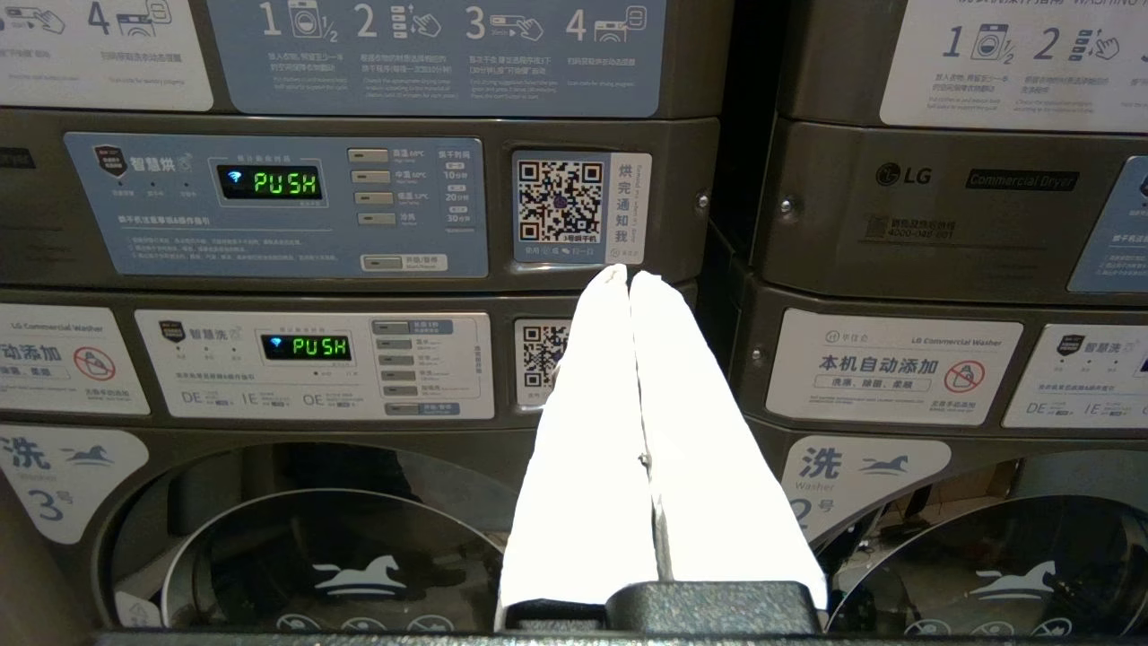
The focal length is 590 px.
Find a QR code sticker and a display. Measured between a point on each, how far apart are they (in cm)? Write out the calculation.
QR code sticker: pixel (560, 185), depth ≈ 42.9 cm
Display: pixel (248, 182), depth ≈ 41.3 cm
Gap across the image ≈ 21.8 cm
Depth gap = 42.9 - 41.3 = 1.6 cm
Distance = sqrt(gap across the image^2 + depth gap^2) = sqrt(21.8^2 + 1.6^2) = 21.9 cm
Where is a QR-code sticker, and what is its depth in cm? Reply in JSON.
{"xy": [540, 335], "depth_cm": 48.8}
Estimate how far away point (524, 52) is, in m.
0.38
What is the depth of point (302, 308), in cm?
46.2
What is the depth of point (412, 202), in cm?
42.3
